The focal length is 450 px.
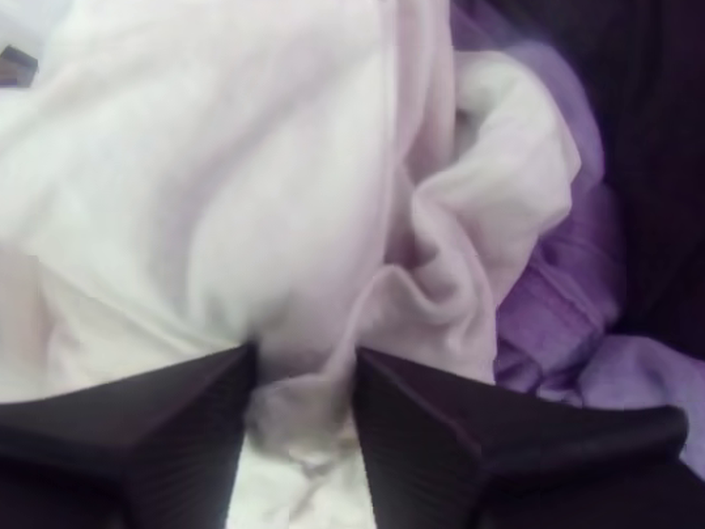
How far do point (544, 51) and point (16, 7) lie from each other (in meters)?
0.142

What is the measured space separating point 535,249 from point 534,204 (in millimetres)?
21

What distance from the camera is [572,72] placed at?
11.1cm

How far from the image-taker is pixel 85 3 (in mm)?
80

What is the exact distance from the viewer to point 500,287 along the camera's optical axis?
118mm

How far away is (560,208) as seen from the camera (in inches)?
4.20

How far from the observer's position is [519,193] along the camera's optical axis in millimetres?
102

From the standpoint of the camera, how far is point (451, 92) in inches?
4.04

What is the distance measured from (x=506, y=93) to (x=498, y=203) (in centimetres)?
2.8

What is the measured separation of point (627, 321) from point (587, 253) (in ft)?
0.098

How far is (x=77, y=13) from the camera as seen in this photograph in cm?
8.1

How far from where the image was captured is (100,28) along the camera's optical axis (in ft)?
0.265

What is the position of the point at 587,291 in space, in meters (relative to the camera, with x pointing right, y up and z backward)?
(0.071, -0.009, -0.123)

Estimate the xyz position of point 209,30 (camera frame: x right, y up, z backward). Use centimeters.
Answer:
(-2.8, 4.8, -8.0)

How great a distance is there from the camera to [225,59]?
81mm

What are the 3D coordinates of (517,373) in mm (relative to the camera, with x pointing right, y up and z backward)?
(49, -32, -125)
